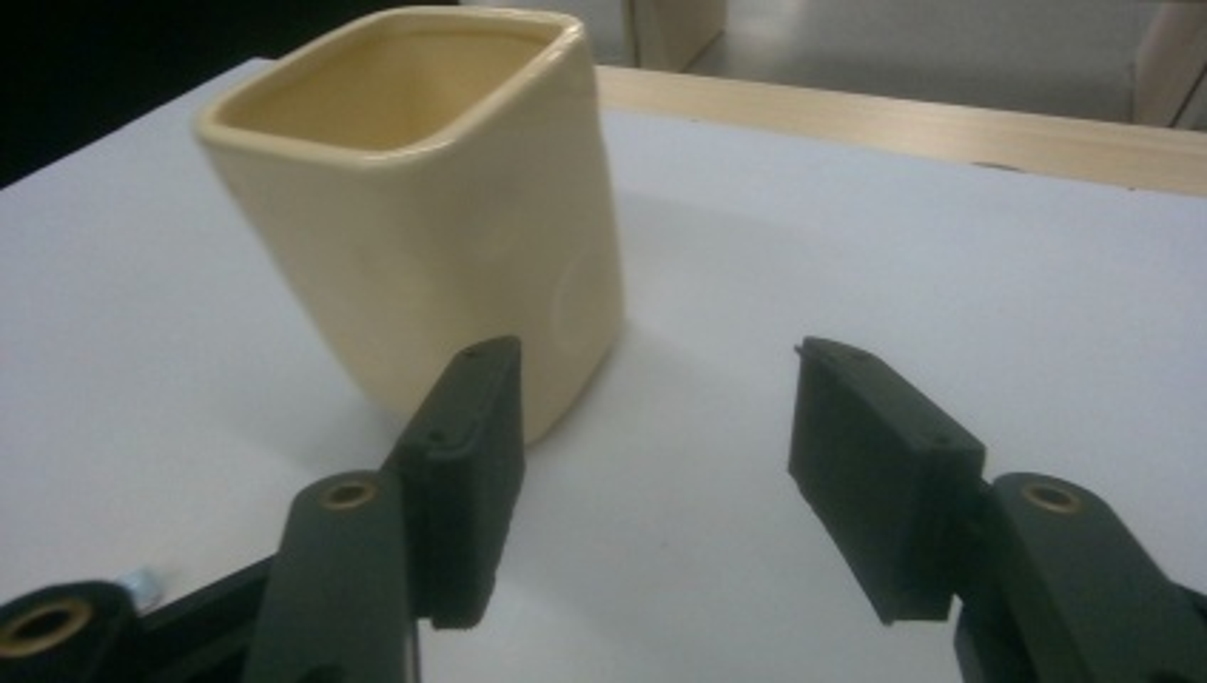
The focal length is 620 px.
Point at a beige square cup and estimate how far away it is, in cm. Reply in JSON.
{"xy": [408, 160], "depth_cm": 12.4}
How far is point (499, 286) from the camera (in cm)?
15.4
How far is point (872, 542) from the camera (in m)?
0.079
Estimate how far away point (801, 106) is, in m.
0.381
